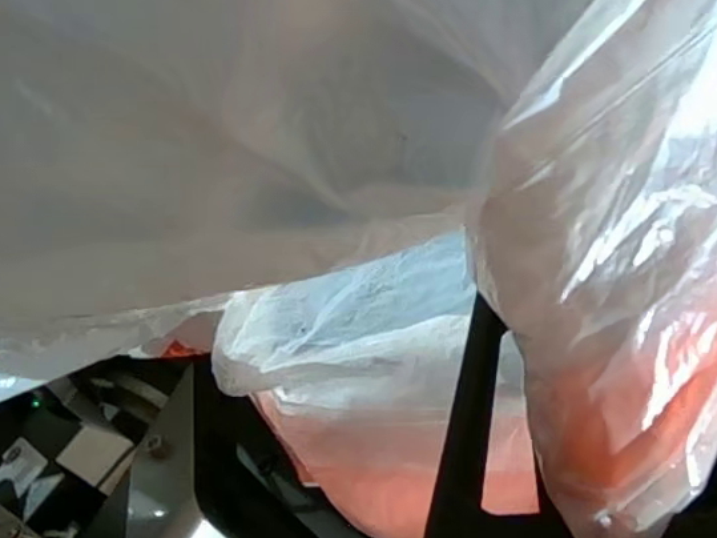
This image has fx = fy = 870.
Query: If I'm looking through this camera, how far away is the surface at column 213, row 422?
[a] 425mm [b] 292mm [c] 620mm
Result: a
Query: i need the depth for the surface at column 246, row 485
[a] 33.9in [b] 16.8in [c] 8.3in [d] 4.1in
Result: b
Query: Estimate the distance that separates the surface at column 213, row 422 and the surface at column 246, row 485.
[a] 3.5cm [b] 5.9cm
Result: a
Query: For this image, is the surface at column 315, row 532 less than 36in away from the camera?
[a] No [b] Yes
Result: b
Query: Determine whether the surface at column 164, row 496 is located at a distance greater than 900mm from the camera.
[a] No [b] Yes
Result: a
